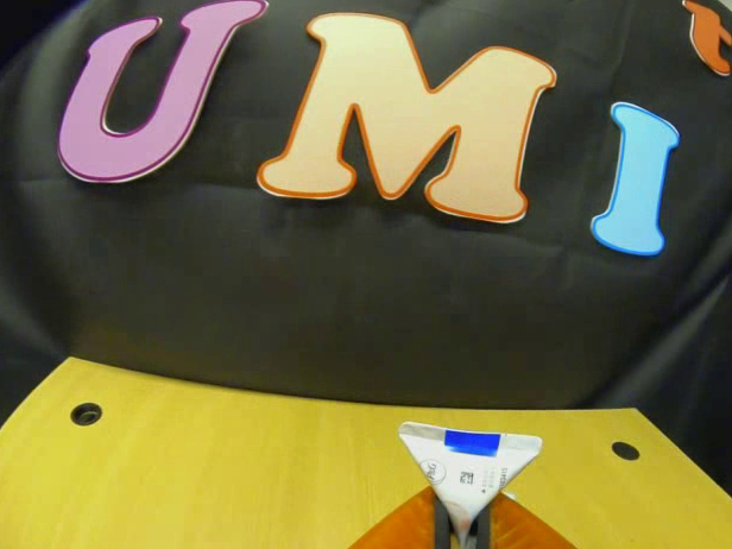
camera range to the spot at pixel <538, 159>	43.8 cm
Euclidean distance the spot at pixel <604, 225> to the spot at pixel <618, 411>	44.3 cm
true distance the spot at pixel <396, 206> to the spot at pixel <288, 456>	37.6 cm
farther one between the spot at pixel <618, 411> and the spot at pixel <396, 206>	the spot at pixel <618, 411>
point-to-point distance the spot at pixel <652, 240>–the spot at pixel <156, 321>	76.9 cm
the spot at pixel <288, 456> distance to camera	42.1 cm
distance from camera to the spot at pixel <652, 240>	46.8 cm
